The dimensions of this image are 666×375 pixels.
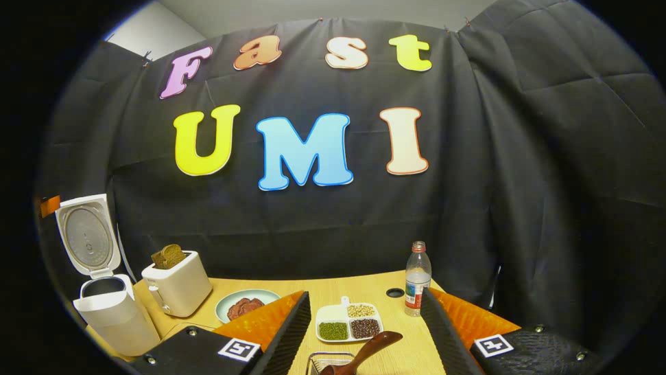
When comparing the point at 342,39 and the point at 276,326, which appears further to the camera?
the point at 342,39

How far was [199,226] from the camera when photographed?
2.552 feet

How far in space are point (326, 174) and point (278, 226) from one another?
0.906 ft

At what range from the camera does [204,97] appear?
2.551ft

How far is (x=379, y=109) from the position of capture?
796 mm

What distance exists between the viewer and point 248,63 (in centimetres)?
80.2

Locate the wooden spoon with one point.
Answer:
(354, 362)

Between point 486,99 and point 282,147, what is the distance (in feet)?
2.820

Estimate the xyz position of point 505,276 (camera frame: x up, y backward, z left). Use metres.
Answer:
(-0.339, -0.523, -0.575)

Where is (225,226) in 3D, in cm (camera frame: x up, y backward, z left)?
(-16.2, -78.2, 42.6)

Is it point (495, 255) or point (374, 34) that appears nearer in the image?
point (495, 255)

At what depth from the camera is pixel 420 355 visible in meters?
0.269

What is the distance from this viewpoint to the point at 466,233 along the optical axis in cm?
68.7

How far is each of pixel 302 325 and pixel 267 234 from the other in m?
0.716

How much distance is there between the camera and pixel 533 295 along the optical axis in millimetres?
378

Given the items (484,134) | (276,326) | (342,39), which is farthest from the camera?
(342,39)

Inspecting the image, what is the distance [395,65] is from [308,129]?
512 mm

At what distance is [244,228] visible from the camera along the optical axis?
2.568ft
